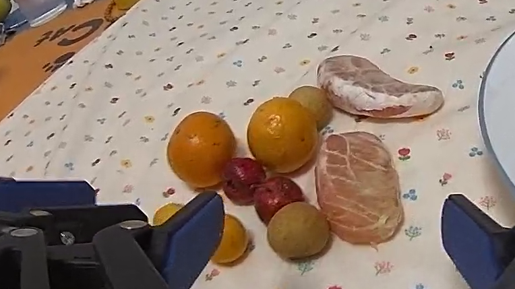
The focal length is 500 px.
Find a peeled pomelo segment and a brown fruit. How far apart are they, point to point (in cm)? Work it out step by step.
Peeled pomelo segment: at (358, 197), depth ≈ 22.4 cm
Brown fruit: at (299, 230), depth ≈ 21.1 cm
Gap in the image plane ≈ 2.9 cm
Depth gap = 22.4 - 21.1 = 1.3 cm
Distance = sqrt(gap in the image plane^2 + depth gap^2) = sqrt(2.9^2 + 1.3^2) = 3.2 cm
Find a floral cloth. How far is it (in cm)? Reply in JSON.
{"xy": [243, 29], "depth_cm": 44.1}
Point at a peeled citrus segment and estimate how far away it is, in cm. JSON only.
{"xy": [358, 87], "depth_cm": 28.9}
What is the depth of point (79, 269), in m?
0.080
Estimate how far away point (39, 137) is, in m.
0.377
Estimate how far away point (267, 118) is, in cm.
26.1
